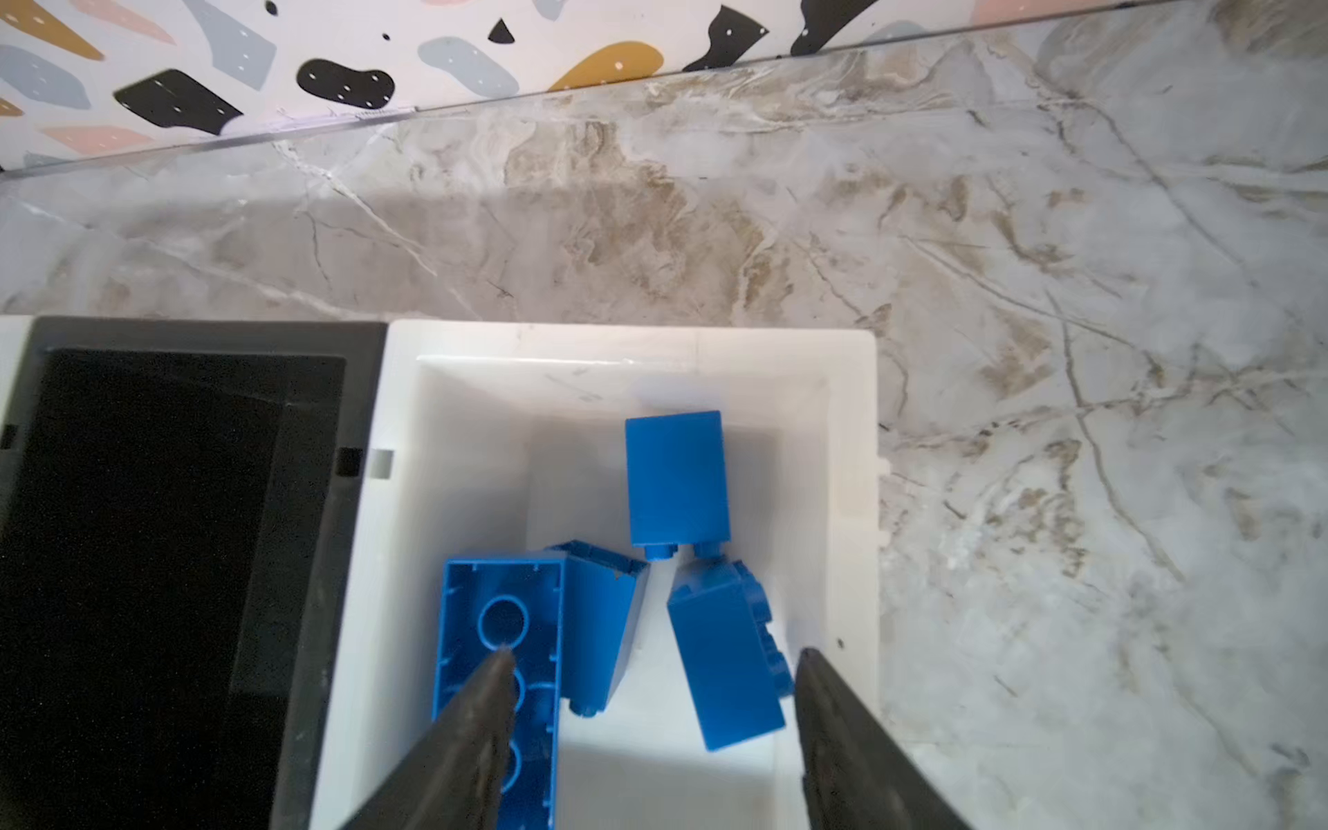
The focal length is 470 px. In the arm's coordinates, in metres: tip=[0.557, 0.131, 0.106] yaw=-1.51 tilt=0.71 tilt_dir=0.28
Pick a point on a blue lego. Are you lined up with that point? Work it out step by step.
Blue lego: at (735, 667)
Where the gripper would land, going straight down: (662, 653)
Offset right in the picture ≈ 0.017 m
Offset up in the picture ≈ -0.002 m
Picture right, in the arm's axes = (cos(yaw), sin(yaw)) = (cos(-1.51), sin(-1.51)) = (0.061, -0.998)
Picture up, in the arm's axes = (-sin(yaw), cos(yaw)) = (0.998, 0.061)
Move = offset right * picture right + offset up * picture up = 0.017 * (0.061, -0.998) + (-0.002) * (0.998, 0.061) = (-0.001, -0.017) m
Goal = tip + move = (0.557, 0.131) + (-0.001, -0.017) = (0.556, 0.114) m
Distance to move = sqrt((-0.001)^2 + (-0.017)^2) = 0.017 m
Lined up (within 0.02 m)? 0.017 < 0.02, so yes
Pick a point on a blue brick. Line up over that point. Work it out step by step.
Blue brick: at (500, 595)
Where the gripper would land, going straight down: (662, 653)
Offset right in the picture ≈ -0.044 m
Offset up in the picture ≈ 0.012 m
Picture right, in the arm's axes = (cos(yaw), sin(yaw)) = (cos(-1.51), sin(-1.51)) = (0.061, -0.998)
Picture up, in the arm's axes = (-sin(yaw), cos(yaw)) = (0.998, 0.061)
Move = offset right * picture right + offset up * picture up = -0.044 * (0.061, -0.998) + 0.012 * (0.998, 0.061) = (0.009, 0.045) m
Goal = tip + move = (0.557, 0.131) + (0.009, 0.045) = (0.566, 0.176) m
Distance to move = sqrt(0.009^2 + 0.045^2) = 0.046 m
Lined up to begin with (within 0.02 m)? 0.046 >= 0.02, so no
